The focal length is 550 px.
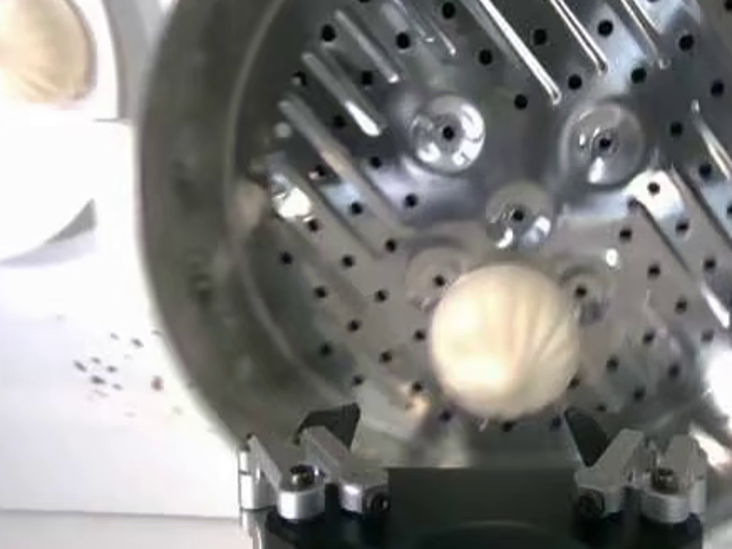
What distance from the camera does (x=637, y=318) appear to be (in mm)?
264

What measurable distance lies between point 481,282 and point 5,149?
391mm

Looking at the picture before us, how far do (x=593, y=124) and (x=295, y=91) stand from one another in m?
0.136

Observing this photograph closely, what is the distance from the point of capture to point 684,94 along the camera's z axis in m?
0.226

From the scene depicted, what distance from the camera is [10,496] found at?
23.23 inches

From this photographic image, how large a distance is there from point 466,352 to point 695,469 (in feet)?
0.374

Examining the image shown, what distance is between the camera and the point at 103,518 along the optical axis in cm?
57.8

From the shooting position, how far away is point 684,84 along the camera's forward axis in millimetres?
225

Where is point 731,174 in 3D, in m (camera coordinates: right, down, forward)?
(0.169, -0.046, 0.234)

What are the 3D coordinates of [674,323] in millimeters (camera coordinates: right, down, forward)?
(157, 25, 261)

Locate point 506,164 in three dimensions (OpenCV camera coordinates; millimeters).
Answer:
(66, -51, 251)

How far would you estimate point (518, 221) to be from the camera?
25.9 centimetres

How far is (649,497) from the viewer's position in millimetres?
139

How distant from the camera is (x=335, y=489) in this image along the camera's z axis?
0.155 metres

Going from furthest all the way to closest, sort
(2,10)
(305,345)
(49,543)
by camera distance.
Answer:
1. (49,543)
2. (2,10)
3. (305,345)

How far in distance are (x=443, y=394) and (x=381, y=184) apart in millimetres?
119

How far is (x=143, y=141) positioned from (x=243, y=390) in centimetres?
11.5

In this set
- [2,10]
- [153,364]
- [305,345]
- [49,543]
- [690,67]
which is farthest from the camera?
[49,543]

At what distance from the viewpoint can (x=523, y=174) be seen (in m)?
0.251

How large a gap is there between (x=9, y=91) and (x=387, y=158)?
11.37 inches

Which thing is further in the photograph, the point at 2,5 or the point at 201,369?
the point at 2,5

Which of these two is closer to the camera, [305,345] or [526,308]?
[526,308]
